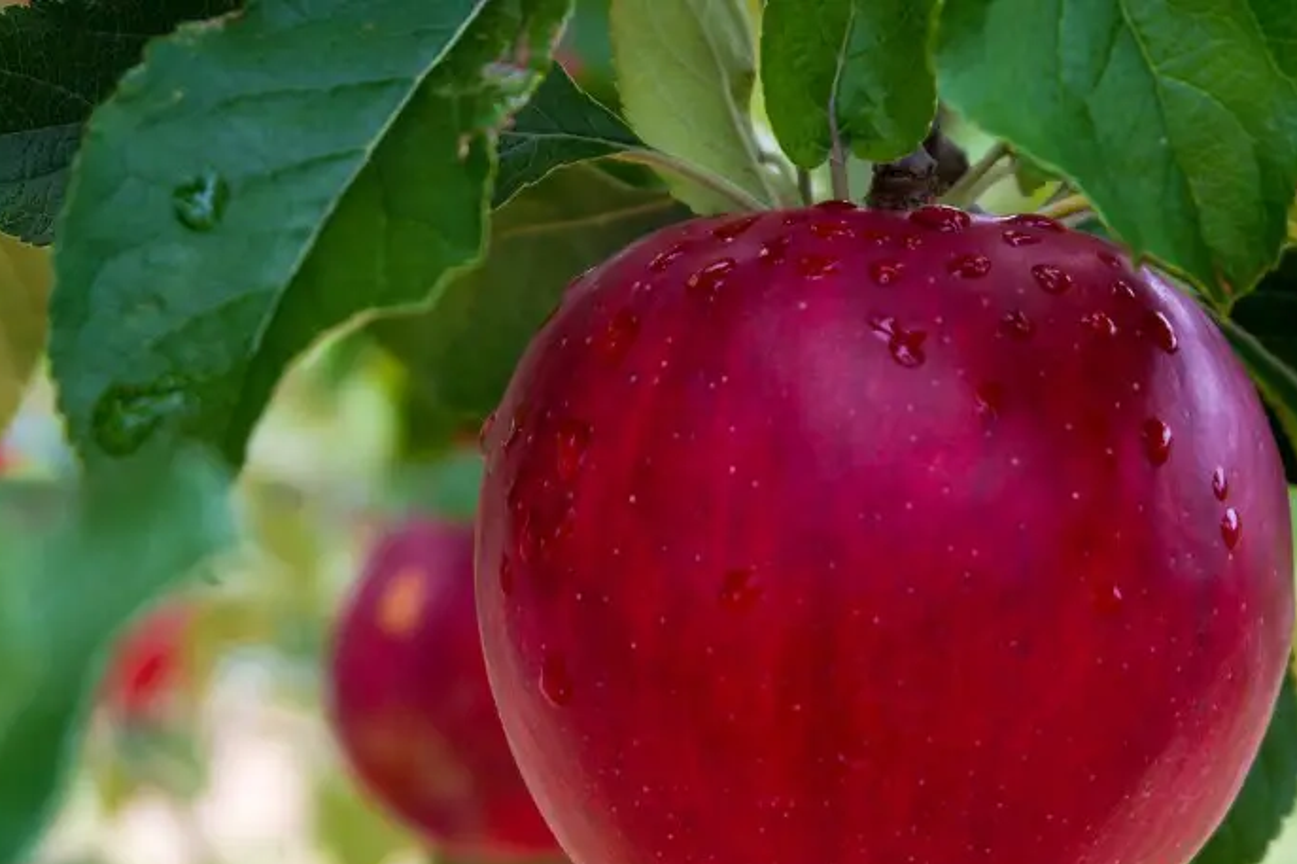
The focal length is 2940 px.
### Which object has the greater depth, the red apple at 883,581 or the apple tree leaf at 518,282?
Of the red apple at 883,581 and the apple tree leaf at 518,282, the more remote from the camera is the apple tree leaf.

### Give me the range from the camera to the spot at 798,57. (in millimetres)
The spot at 798,57 sits 277 mm from the camera.

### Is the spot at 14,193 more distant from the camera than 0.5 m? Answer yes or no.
no

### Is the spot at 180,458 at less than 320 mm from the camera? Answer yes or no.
yes

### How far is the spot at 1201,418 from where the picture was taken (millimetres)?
The spot at 1201,418 appears at a camera distance of 278 mm.

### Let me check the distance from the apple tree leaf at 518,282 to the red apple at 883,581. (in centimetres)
The segment joining the apple tree leaf at 518,282 and the red apple at 883,581 has a length of 9 cm.

